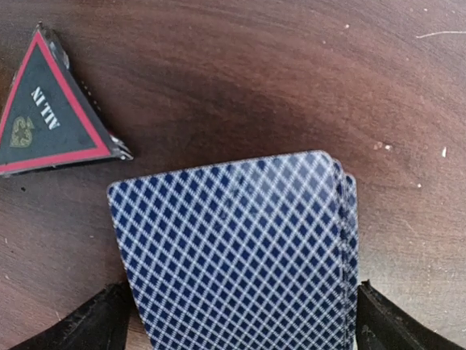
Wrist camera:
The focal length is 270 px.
Prompt: Current distance from fingertips to the triangular all-in marker seen at (44, 111)?
Response: The fingertips are 0.10 meters from the triangular all-in marker seen at (44, 111).

Prompt: Which way should you move, and how far in each direction, so you point directly at the card deck seen at (238, 246)?
Response: It needs 0.00 meters to the left and 0.04 meters up.

